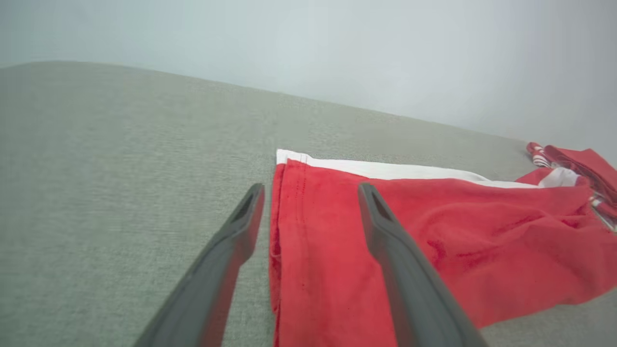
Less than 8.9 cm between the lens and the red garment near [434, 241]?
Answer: No.
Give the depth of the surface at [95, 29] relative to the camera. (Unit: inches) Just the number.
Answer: 15.6
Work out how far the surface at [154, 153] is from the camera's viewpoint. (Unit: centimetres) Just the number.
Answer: 19.5
